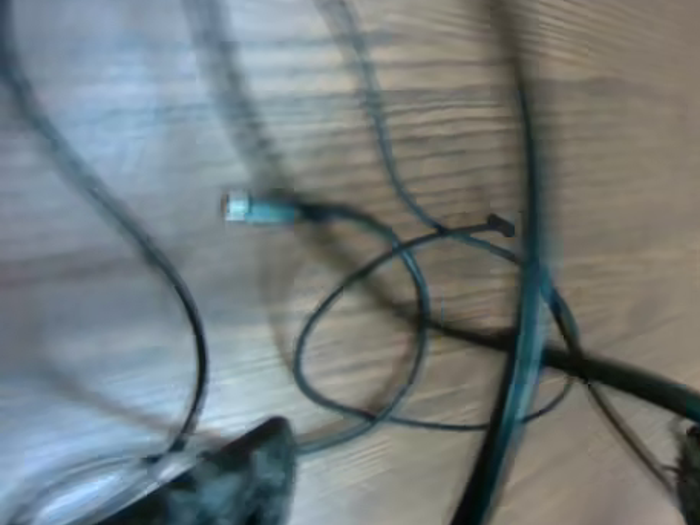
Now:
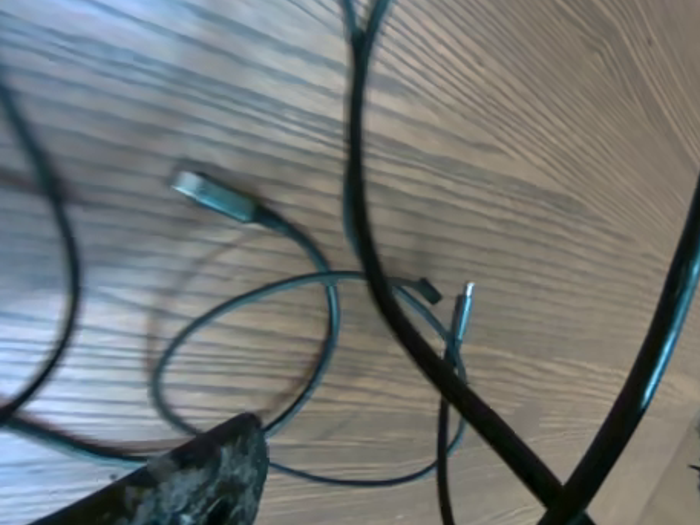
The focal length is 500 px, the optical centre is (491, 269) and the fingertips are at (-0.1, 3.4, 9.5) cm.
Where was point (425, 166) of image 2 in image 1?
[451, 102]
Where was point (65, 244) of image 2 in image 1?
[176, 290]
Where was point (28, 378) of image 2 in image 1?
[186, 404]
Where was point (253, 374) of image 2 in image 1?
[373, 346]
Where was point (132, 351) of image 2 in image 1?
[269, 359]
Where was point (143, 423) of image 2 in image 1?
[303, 414]
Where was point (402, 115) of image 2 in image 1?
[404, 62]
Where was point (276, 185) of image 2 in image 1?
[323, 174]
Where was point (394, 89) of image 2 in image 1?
[385, 40]
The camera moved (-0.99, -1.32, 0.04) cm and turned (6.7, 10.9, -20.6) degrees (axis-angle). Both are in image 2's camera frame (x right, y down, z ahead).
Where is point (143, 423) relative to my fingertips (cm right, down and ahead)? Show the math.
Match in image 1: (303, 414)
Lens distortion: small
With the camera's turn undone = (303, 414) rotated by (-6.7, -10.9, 20.6) degrees = (119, 392)
Parallax in y = 392 - 423 = -31 px
Pixels from centre = 392 - 269 = 123 px
Depth = (focal length × move down - pixels from centre × move ahead) / parallax = (500 × (-1.32) - 123 × 0.04) / (-31) = (-660 - 4.92) / (-31) = -664.92 / (-31) = 21.4 cm
Right of the camera ≈ -15.1 cm
Down from the camera ≈ 6.7 cm
From the fingertips = (right, down, depth) - fingertips = (-15.1, 6.7, 21.4) - (-0.1, 3.4, 9.5) = (-15.0, 3.3, 11.9) cm
Between the fingers? no
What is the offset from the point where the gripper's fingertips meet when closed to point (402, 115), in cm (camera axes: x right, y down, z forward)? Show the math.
Match in image 1: (404, 62)
Lens distortion: small
With the camera's turn undone = (404, 62) rotated by (-6.7, -10.9, 20.6) degrees = (379, 87)
Parallax in y = 87 - 115 = -28 px
Pixels from centre = 87 - 269 = -182 px
Depth = (focal length × move down - pixels from centre × move ahead) / parallax = (500 × (-1.32) - (-182) × 0.04) / (-28) = (-660 - (-7.28)) / (-28) = -652.72 / (-28) = 23.3 cm
Right of the camera = (x - centre x) × depth / focal length = (402 - 491) × 23.3 / 500 = -4.1 cm
Down from the camera = (y - centre y) × depth / focal length = (115 - 269) × 23.3 / 500 = -7.2 cm
From the fingertips = (right, down, depth) - fingertips = (-4.1, -7.2, 23.3) - (-0.1, 3.4, 9.5) = (-4.0, -10.6, 13.8) cm
Between the fingers? no
